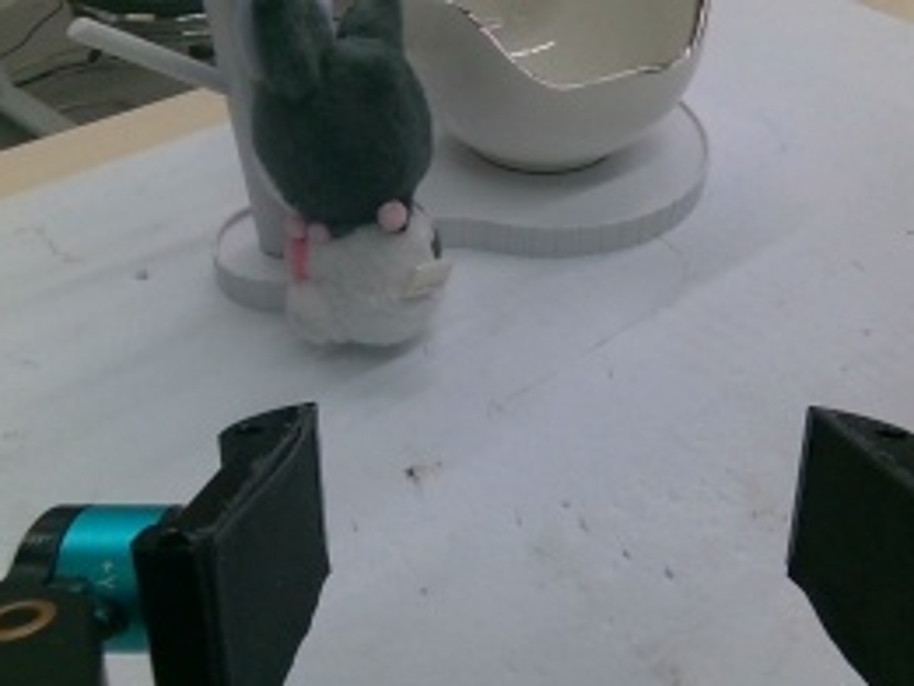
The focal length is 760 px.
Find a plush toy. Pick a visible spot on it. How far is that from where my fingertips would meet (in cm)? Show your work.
Where the fingertips would meet: pixel (551, 470), depth ~ 11.4 cm
Plush toy: pixel (344, 141), depth ~ 23.3 cm
Forward = object depth - fingertip depth = 23.3 - 11.4 = 11.9 cm
Right of the fingertips ~ -5.3 cm
Down from the fingertips ~ -9.3 cm
Straight-line distance = sqrt(forward**2 + right**2 + down**2) = sqrt(11.9**2 + (-5.3)**2 + (-9.3)**2) = 16.0 cm
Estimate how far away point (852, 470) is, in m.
0.094
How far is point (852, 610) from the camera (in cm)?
9.4
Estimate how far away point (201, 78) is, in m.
0.247
